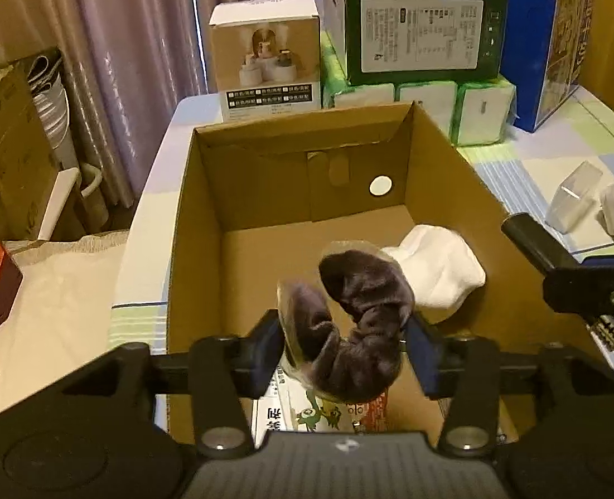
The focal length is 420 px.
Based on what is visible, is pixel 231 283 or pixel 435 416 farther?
pixel 231 283

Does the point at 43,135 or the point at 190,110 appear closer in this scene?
the point at 190,110

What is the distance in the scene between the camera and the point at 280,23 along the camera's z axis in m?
0.44

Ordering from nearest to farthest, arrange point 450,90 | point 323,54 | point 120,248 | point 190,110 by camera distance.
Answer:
point 450,90, point 323,54, point 190,110, point 120,248

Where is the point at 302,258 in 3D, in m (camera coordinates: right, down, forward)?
(-0.005, 0.009, 0.416)

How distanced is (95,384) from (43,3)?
1.63 meters

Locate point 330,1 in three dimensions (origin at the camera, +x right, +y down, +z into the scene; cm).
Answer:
(2.7, -34.9, 51.4)

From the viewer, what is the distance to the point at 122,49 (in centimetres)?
131.6

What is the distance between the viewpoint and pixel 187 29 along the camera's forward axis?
1295 millimetres

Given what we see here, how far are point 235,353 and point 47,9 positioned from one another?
1.62 metres

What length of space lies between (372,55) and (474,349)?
0.44 meters

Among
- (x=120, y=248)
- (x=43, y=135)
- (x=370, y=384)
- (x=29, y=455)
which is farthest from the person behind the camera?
(x=43, y=135)

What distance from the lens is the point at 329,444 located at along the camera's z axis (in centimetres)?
6.2

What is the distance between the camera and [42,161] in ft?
3.58

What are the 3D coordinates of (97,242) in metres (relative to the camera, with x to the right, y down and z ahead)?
(-0.472, -0.008, 0.853)

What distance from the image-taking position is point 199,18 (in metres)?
1.26

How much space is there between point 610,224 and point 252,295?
0.40 meters

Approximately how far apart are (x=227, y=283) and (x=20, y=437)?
1.131 ft

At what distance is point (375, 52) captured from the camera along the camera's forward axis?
1.457ft

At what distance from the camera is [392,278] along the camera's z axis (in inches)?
5.58

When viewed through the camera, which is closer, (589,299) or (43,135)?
(589,299)

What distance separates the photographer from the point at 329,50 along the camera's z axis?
21.49 inches

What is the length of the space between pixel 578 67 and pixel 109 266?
1024mm
